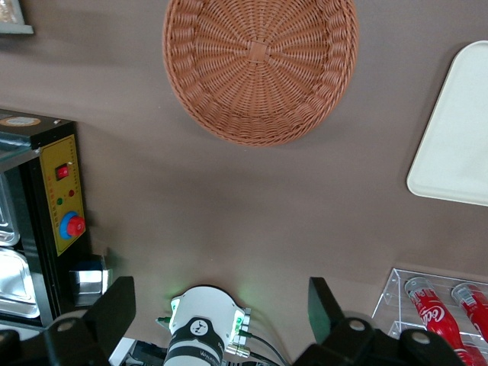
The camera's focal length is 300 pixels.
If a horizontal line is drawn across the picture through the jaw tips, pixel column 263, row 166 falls above it.
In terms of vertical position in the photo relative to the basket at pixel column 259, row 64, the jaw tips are further down.
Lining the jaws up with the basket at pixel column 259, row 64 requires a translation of 4 centimetres to the right and 20 centimetres up.
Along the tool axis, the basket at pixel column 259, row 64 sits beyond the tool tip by 37 centimetres.
